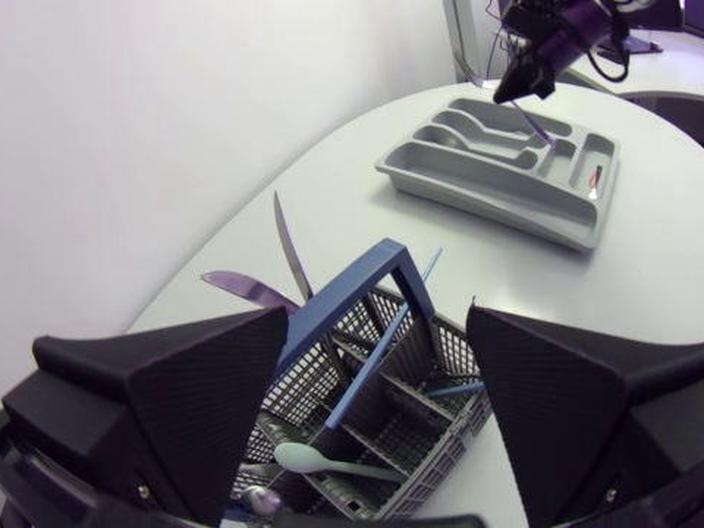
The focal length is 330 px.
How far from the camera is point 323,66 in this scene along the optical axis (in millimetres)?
708

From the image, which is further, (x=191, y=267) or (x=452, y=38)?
(x=452, y=38)

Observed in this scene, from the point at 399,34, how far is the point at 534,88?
753 mm

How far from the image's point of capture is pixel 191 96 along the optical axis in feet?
1.696

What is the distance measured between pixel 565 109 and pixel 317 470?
2.608 feet

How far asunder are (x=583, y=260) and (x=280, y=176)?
0.612m

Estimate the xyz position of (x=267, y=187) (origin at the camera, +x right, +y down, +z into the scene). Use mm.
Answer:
(-187, -166, 699)

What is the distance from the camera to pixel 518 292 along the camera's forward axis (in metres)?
0.365

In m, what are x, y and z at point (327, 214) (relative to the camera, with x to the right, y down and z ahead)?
(-0.042, -0.085, 0.570)

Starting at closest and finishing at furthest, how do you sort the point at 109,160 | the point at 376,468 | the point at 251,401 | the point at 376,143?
the point at 251,401
the point at 376,468
the point at 109,160
the point at 376,143

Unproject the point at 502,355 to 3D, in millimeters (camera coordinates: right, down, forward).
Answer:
(39, 25, 79)

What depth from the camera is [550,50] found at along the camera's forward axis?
0.262m

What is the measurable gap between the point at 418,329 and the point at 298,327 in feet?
0.418

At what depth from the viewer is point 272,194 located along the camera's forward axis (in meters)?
0.674

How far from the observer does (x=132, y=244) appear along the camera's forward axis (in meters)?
0.531

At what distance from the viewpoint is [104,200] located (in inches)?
18.18

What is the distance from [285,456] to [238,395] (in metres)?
0.163

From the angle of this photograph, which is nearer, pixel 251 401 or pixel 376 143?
pixel 251 401

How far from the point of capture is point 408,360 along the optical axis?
0.268 m

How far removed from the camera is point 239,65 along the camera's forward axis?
0.561 metres

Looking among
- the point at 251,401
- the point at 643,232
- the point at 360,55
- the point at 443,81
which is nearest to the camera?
the point at 251,401

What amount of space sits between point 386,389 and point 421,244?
255 mm

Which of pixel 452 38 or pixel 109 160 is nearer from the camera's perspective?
pixel 109 160
